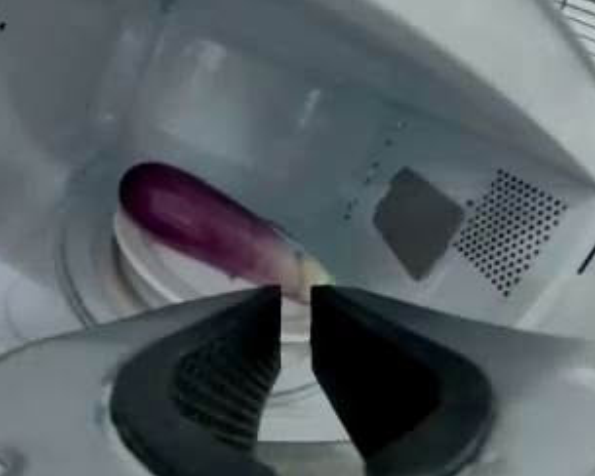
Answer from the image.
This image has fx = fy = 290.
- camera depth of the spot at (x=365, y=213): 32 cm
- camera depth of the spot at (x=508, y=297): 16 cm
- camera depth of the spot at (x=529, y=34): 6 cm
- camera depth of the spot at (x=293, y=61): 28 cm
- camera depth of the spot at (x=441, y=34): 6 cm
